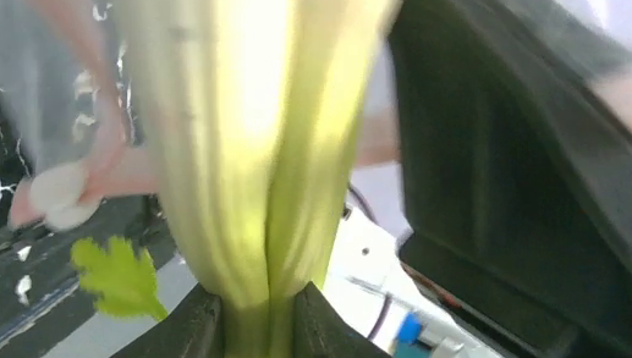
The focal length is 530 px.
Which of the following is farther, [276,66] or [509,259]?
[509,259]

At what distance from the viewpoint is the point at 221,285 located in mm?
117

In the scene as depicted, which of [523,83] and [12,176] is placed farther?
[12,176]

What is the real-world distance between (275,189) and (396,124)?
41 millimetres

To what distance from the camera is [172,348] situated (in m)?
0.085

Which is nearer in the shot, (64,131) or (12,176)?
(12,176)

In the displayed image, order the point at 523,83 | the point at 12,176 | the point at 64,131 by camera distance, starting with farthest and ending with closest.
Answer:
the point at 64,131, the point at 12,176, the point at 523,83

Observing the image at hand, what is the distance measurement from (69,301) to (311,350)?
386 mm

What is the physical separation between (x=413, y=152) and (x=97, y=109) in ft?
0.951

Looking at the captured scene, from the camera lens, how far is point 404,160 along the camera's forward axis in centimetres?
14.5

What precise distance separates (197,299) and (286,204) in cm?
2.9

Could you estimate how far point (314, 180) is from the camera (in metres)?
0.116

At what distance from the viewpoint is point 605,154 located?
0.103 m

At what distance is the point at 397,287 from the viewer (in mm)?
474

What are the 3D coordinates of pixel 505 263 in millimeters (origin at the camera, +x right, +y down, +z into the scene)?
(47, 21, 136)

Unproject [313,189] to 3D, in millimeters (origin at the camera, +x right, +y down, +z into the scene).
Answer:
(-1, 3, 116)

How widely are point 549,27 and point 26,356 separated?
0.433m

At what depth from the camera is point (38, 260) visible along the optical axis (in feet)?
1.214

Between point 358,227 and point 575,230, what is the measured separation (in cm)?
36.1

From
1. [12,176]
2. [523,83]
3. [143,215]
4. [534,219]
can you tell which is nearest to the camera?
[523,83]

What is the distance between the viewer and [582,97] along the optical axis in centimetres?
10.4

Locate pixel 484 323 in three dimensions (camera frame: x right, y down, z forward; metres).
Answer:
(0.044, 0.038, 0.139)

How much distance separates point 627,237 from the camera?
10.1cm
